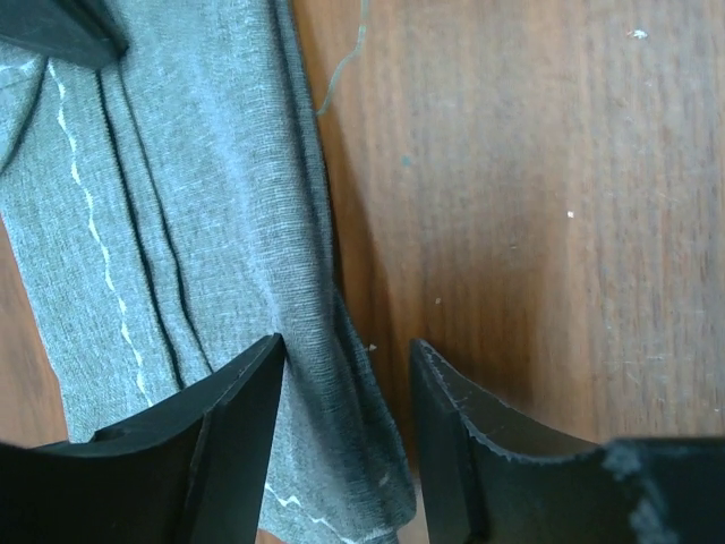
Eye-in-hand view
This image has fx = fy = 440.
Question: In this picture, how far from the camera is pixel <495, 279>? Give it in millimetres. Just the number.
Answer: 140

Question: Please tell me the depth of pixel <443, 278> as seen from the camera. Give it in millimetres. Just the number.
Answer: 146

Question: Camera-to-pixel <278, 443> range? Give it in millimetres. Just the number.
Answer: 167

Question: Please tell me the depth of pixel <698, 414> as seen from the camera. Give it in millimetres. Just the number.
Answer: 124

Question: Could you estimate how far pixel <446, 221> is from the camera? Give it in millimetres. Just the number.
Answer: 143

Question: Estimate depth: pixel <518, 391>. Give it in millimetres. Just the number.
Answer: 143

Question: How distant is pixel <698, 414> from pixel <443, 278>? Give it in millimetres. Just the number.
Answer: 82

Question: Camera distance of pixel <167, 348>? Give it in millimetres. Just the number.
Answer: 184

